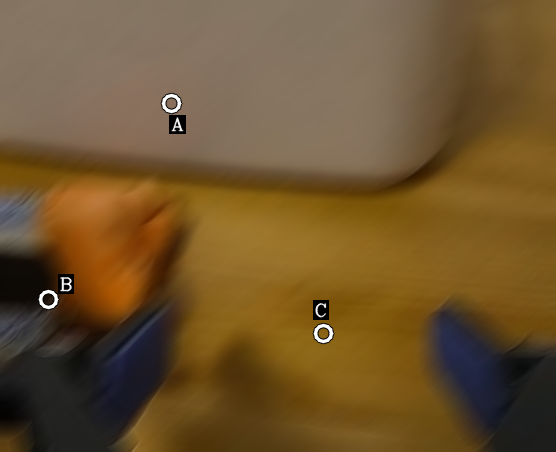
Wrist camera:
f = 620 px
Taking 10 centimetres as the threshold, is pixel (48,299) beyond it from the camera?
Yep
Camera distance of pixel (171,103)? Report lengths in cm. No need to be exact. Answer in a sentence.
It's 22 centimetres away.
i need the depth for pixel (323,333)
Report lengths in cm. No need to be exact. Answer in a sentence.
It's roughly 20 centimetres from the lens.
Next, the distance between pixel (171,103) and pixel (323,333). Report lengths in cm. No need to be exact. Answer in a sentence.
They're about 9 centimetres apart.
